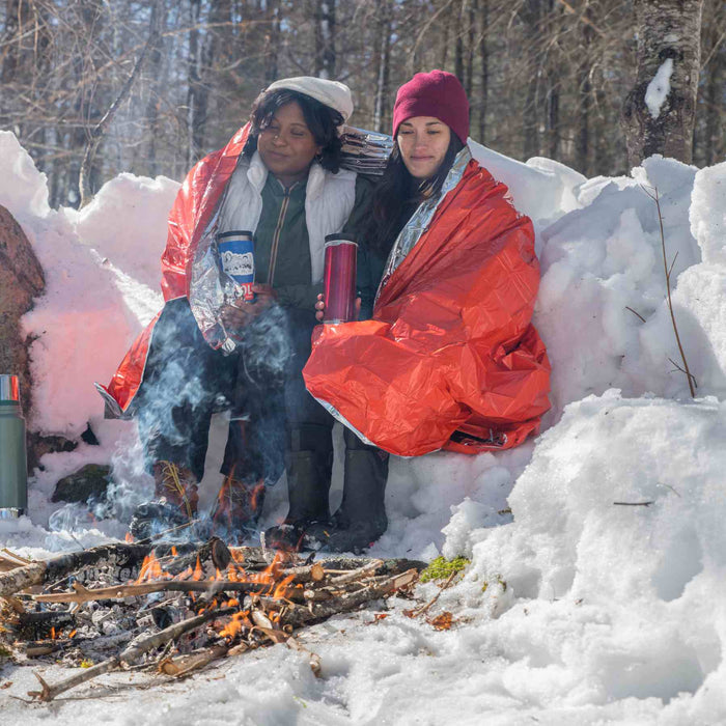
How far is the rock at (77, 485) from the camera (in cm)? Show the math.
Edges: (56, 483), (109, 483)
Physical size: about 27.2 cm
Apparent size = 109 - 56 = 53 px
Focal length: about 760 px
Distance = focal length * physical size / apparent size = 760 * 27.2 / 53 = 390.0 cm
